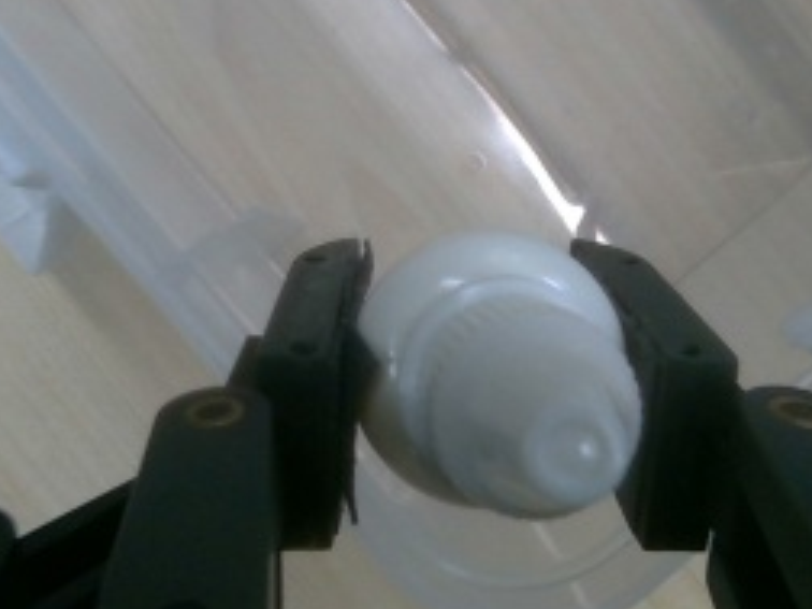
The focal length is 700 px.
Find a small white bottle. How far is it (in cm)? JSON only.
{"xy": [501, 410], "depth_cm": 6.8}
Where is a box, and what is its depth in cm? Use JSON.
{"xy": [720, 66], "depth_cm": 22.4}
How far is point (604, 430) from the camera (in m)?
0.066
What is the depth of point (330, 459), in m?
0.075
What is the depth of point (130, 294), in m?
0.223
